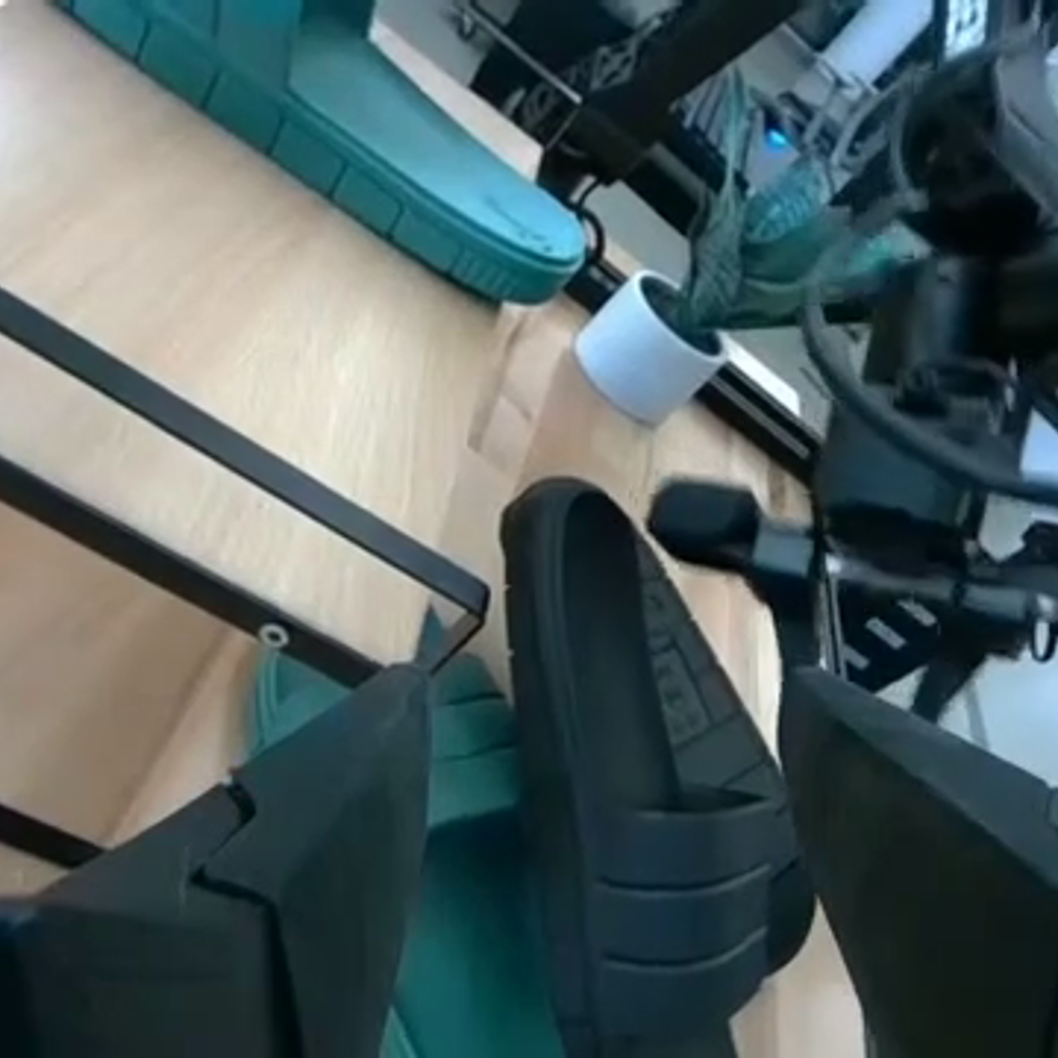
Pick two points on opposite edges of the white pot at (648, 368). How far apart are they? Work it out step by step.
Physical span ≈ 9.6 cm
Opposite edges: (604, 307), (691, 395)
Span in the image = √((691 - 604)² + (395 - 307)²) = 124 px
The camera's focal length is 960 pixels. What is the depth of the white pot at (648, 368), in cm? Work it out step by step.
Distance = focal length × physical span / span in the image = 960 × 9.6 / 124 = 74.3 cm
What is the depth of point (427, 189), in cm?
35.7
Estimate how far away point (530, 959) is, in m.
0.373
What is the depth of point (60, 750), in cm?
32.7
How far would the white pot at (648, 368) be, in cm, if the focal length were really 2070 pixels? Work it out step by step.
Distance = focal length × physical span / span in the image = 2070 × 9.6 / 124 = 160.3 cm
